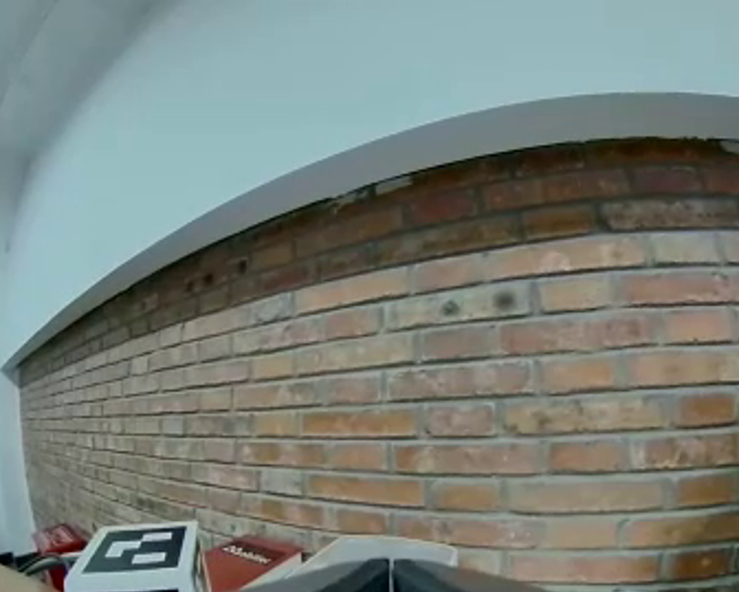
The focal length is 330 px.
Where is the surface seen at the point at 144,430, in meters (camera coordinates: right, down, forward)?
(-0.647, 0.340, 0.796)

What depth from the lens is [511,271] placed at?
1.559 feet

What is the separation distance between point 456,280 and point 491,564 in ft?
1.453

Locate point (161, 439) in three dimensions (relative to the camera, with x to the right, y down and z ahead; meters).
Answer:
(-0.559, 0.345, 0.752)

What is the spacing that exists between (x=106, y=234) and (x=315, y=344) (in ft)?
2.342

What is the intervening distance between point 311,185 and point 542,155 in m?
0.372

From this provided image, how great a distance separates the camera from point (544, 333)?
43.2 cm

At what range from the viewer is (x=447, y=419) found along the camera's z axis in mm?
459

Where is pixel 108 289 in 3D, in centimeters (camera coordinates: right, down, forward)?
(-76.1, -5.8, 87.3)

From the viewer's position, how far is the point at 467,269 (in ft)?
1.661

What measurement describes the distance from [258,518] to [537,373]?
1.969 feet

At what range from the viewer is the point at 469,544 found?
38.9 cm

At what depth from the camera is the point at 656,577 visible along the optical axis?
254 mm

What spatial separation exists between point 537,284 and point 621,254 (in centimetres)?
13.1

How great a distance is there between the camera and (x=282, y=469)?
56.4 cm

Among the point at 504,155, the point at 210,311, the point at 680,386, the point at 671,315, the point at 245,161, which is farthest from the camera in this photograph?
the point at 210,311

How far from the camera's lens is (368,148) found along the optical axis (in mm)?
481

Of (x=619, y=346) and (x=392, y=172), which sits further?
(x=392, y=172)

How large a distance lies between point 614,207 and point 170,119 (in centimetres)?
95.5

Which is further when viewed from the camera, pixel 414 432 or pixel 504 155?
pixel 504 155

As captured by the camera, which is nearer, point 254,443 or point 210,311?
point 254,443

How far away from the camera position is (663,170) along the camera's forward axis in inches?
16.08

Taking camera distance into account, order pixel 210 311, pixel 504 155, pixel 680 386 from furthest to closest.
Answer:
pixel 210 311
pixel 504 155
pixel 680 386
